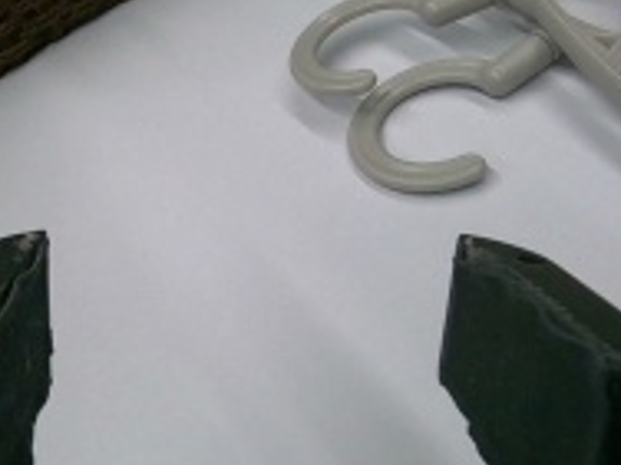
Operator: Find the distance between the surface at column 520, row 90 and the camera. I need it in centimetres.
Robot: 28.0 centimetres
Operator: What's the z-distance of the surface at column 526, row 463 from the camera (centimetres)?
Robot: 8.8 centimetres
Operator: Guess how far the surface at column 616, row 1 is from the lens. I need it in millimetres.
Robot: 300 millimetres
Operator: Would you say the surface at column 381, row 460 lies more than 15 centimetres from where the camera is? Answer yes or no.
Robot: yes
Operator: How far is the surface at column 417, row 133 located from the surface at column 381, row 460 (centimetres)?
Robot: 12.6 centimetres
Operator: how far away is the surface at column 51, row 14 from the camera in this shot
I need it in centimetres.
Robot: 37.4 centimetres
